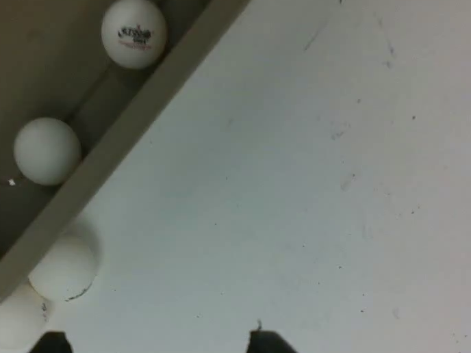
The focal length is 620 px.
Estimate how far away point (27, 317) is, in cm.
35.3
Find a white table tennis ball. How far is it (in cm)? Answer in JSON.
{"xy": [135, 24], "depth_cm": 35.9}
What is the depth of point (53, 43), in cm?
40.6
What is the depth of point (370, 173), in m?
0.374
